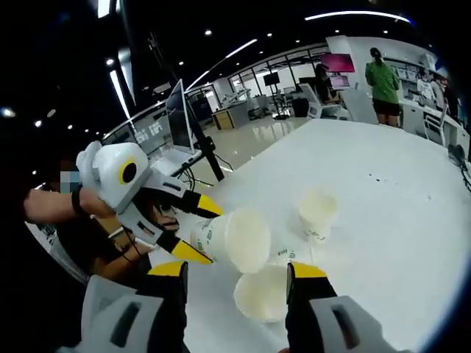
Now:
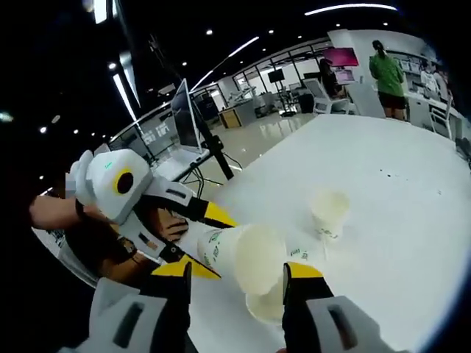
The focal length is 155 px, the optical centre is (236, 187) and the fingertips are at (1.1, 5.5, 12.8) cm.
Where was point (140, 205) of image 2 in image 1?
[139, 197]
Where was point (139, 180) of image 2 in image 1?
[140, 172]
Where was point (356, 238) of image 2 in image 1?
[344, 239]
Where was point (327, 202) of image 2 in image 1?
[315, 203]
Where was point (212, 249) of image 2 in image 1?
[206, 234]
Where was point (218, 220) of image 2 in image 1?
[209, 210]
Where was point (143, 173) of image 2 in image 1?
[144, 165]
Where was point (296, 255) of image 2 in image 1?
[283, 255]
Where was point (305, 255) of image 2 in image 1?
[293, 255]
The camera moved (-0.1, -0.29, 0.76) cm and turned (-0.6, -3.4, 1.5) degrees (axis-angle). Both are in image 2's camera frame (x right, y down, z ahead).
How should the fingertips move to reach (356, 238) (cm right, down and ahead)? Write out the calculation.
In image 1: (344, 239)
Lens distortion: too large to triangulate
Depth ≈ 21.9 cm
Right of the camera ≈ 22.9 cm
Down from the camera ≈ 9.7 cm
Offset = (right, down, depth) − fingertips = (22.9, 9.7, 21.9) − (1.1, 5.5, 12.8) = (21.8, 4.2, 9.1) cm
Between the fingers? no
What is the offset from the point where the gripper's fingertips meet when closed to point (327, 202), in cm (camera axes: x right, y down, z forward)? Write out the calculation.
In image 1: (315, 203)
Lens distortion: too large to triangulate
Depth ≈ 22.9 cm
Right of the camera ≈ 15.3 cm
Down from the camera ≈ 2.5 cm
Offset = (right, down, depth) − fingertips = (15.3, 2.5, 22.9) − (1.1, 5.5, 12.8) = (14.2, -3.0, 10.1) cm
Between the fingers? no
